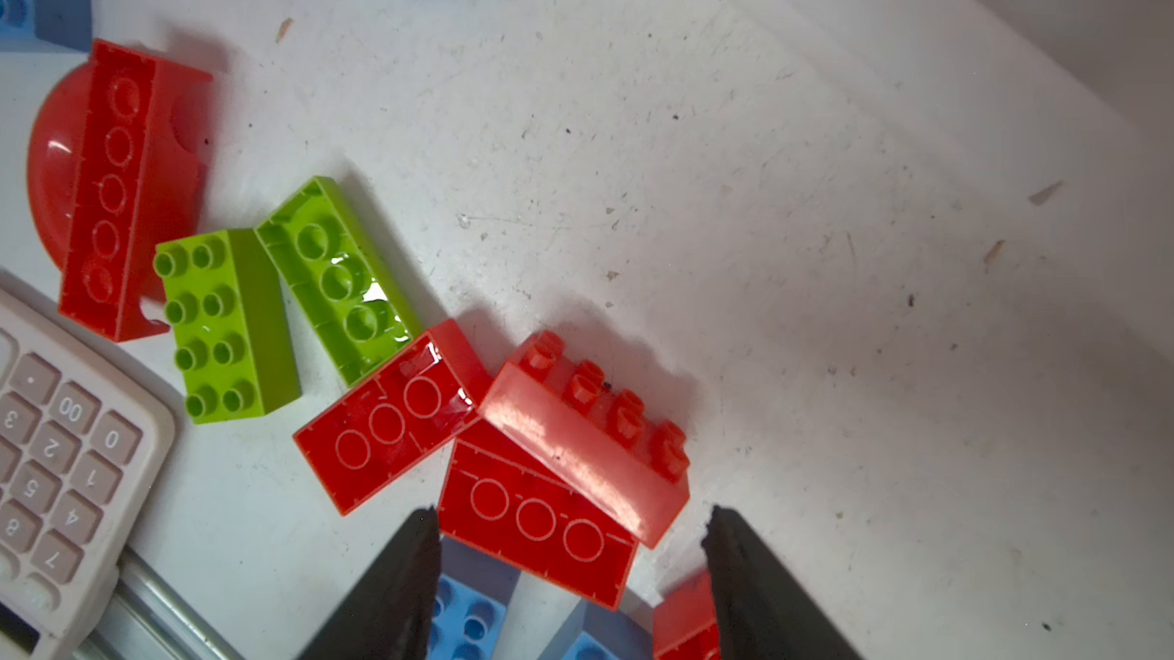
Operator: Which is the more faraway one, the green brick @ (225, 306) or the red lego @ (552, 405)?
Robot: The green brick
